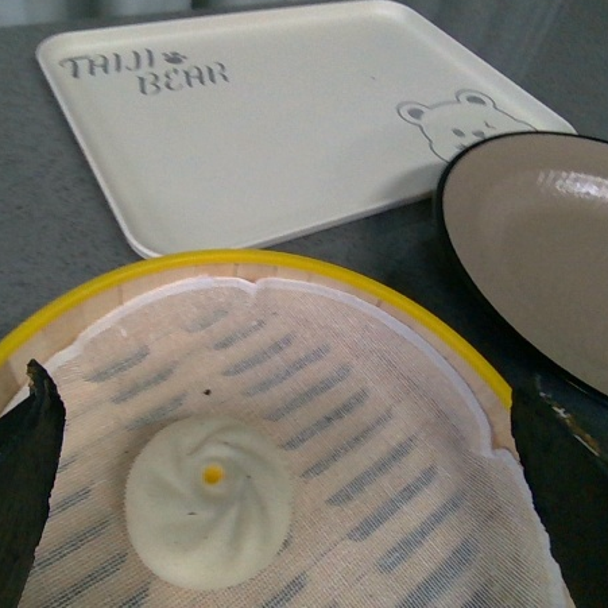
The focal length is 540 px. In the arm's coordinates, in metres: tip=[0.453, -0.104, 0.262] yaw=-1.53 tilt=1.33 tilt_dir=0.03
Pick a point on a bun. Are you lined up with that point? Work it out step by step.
Bun: at (209, 500)
Spot straight below the gripper: (247, 584)
Gap right in the picture ≈ -0.013 m
Gap up in the picture ≈ 0.020 m
Picture right, in the arm's axes = (cos(yaw), sin(yaw)) = (cos(-1.53), sin(-1.53)) = (0.041, -0.999)
Picture up, in the arm's axes = (-sin(yaw), cos(yaw)) = (0.999, 0.041)
Move = gap right * picture right + gap up * picture up = -0.013 * (0.041, -0.999) + 0.020 * (0.999, 0.041) = (0.019, 0.014) m
New position = tip + move = (0.453, -0.104) + (0.019, 0.014) = (0.472, -0.090) m
Length of the move = sqrt(0.019^2 + 0.014^2) = 0.024 m
Lined up (within 0.02 m)? 0.024 >= 0.02, so no
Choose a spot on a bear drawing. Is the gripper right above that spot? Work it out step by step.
Bear drawing: at (465, 122)
Spot straight below the gripper: (247, 584)
Gap right in the picture ≈ 0.188 m
Gap up in the picture ≈ 0.361 m
Picture right, in the arm's axes = (cos(yaw), sin(yaw)) = (cos(-1.53), sin(-1.53)) = (0.041, -0.999)
Picture up, in the arm's axes = (-sin(yaw), cos(yaw)) = (0.999, 0.041)
Move = gap right * picture right + gap up * picture up = 0.188 * (0.041, -0.999) + 0.361 * (0.999, 0.041) = (0.368, -0.173) m
New position = tip + move = (0.453, -0.104) + (0.368, -0.173) = (0.821, -0.277) m
Length of the move = sqrt(0.368^2 + (-0.173)^2) = 0.407 m
Lined up (within 0.02 m)? 0.407 >= 0.02, so no
